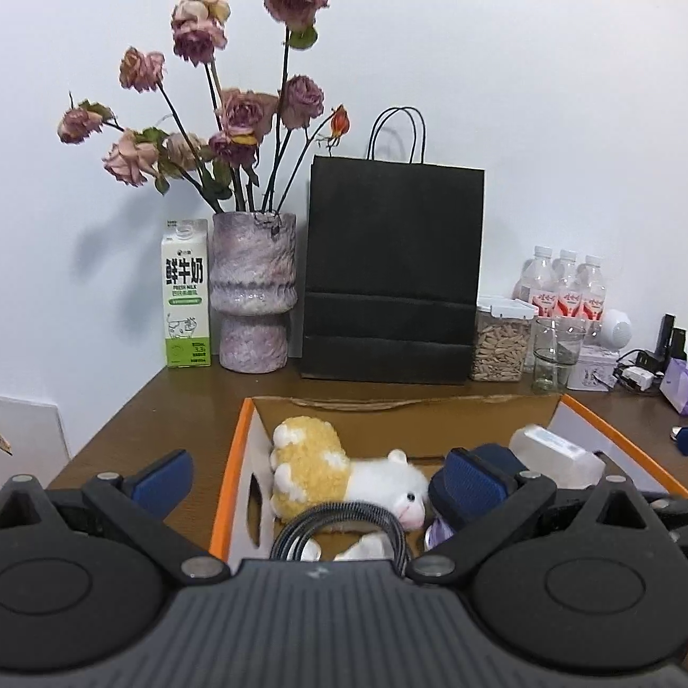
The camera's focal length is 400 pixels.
Tell me which is smaller in real life, the black paper bag at (394, 233) or the box at (185, 323).
[a] the black paper bag [b] the box
[b] the box
The box at (185, 323) stays put; if you carried the plush toy there, would you move it right or left across the image?
[a] left [b] right
[a] left
vertically in the picture, does the black paper bag at (394, 233) go down or up to reach the plush toy?
[a] down [b] up
[a] down
Horizontally in the image, is the black paper bag at (394, 233) on the left or the right of the box at (185, 323)?
[a] left [b] right
[b] right
would the black paper bag at (394, 233) travel farther from the camera or closer to it on its way to the plush toy?
[a] farther [b] closer
[b] closer
